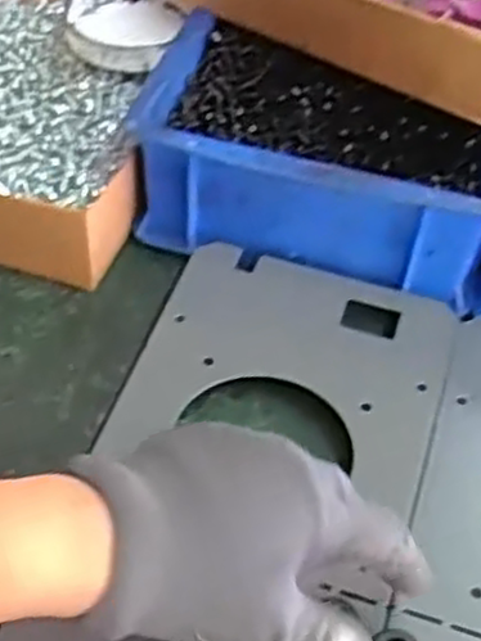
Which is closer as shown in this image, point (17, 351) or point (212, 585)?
point (212, 585)

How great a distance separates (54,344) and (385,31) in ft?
0.79

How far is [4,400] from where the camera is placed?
462 mm

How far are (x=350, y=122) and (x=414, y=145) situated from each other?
0.134ft

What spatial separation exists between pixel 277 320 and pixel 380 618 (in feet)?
0.56

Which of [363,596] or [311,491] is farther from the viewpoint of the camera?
[363,596]

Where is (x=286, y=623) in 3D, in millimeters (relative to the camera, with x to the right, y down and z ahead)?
(16, 104, 307)

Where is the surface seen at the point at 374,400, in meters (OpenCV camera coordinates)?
(0.067, 0.040, 0.455)

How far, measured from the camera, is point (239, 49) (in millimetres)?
574

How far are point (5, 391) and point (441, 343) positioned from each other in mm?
229

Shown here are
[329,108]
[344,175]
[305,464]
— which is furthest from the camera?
[329,108]

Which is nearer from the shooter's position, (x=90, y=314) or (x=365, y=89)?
(x=90, y=314)

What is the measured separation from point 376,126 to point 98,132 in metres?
0.17

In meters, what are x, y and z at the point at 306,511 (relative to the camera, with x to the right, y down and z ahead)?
(0.023, 0.066, 0.313)

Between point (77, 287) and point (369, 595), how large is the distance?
240 millimetres

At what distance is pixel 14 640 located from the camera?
0.35 m

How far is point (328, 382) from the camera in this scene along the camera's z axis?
45.8cm

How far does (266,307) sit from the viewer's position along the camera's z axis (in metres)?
0.49

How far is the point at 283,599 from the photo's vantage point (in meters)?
0.30

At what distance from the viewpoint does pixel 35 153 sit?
1.789 feet

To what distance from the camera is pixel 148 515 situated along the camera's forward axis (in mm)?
300

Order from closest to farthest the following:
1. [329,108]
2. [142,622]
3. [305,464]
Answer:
[142,622]
[305,464]
[329,108]

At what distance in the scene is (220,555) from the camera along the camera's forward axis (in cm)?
29.7
